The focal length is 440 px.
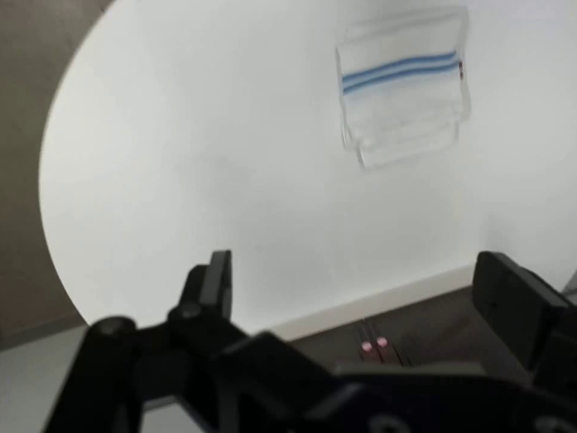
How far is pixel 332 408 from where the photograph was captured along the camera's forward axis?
0.077 metres

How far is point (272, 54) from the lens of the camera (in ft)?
1.902

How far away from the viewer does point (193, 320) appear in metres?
0.112

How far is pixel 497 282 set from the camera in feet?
0.481

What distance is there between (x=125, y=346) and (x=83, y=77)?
0.565 m

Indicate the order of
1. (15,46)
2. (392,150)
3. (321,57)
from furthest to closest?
(15,46), (392,150), (321,57)

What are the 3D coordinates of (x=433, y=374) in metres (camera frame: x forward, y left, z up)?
(0.098, -0.032, -0.035)

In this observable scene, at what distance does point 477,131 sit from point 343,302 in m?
0.355

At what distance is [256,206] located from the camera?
2.232ft

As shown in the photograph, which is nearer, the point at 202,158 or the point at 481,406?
the point at 481,406

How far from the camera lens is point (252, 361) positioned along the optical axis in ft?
0.297

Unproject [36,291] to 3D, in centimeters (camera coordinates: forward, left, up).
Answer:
(156.5, 91.7, -27.5)

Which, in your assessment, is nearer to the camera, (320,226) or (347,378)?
(347,378)

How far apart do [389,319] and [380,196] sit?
20.7 centimetres

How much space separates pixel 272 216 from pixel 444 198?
10.70 inches

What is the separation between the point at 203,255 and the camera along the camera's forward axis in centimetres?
71.3

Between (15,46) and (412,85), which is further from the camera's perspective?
(15,46)

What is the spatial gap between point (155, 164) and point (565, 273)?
2.362ft

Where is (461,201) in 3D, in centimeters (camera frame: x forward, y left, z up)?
(71.2, -27.3, 2.3)

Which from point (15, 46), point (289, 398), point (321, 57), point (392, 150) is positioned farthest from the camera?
point (15, 46)

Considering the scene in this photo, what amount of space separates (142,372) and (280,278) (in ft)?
2.121

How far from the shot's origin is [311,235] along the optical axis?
0.715 meters

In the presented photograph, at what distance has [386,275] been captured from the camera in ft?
2.521
